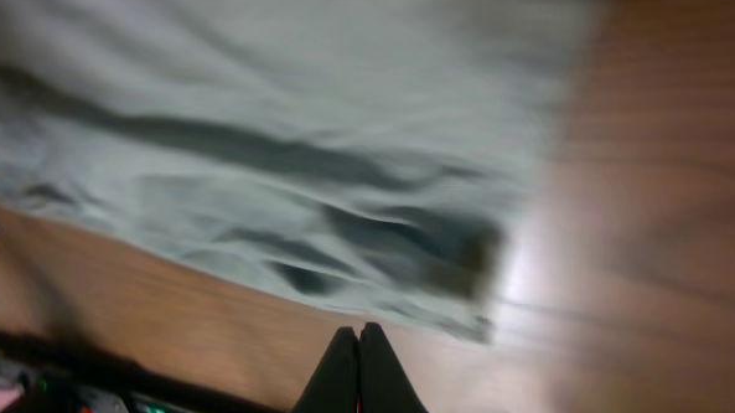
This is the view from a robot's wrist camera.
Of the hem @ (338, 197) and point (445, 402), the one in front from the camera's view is the hem @ (338, 197).
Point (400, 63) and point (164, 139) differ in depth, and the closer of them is point (400, 63).
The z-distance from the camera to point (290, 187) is 8.8 in.
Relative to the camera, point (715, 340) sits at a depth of 6.9 in.
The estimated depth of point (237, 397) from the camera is 13.5 in.
